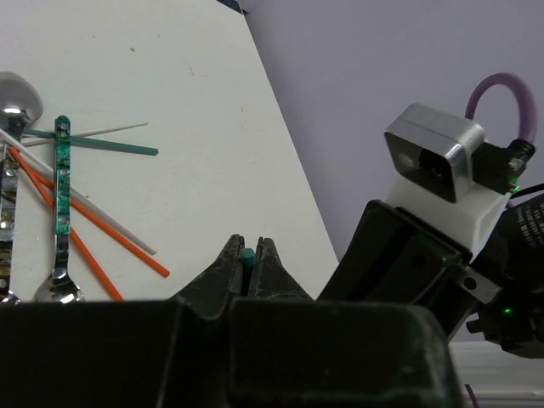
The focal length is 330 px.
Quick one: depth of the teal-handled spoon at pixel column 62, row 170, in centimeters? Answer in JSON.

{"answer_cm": 30.5}

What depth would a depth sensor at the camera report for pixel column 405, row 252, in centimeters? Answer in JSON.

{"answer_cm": 17.3}

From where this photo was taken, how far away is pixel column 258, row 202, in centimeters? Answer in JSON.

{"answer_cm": 59.2}

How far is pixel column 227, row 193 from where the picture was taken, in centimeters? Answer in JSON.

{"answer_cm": 52.8}

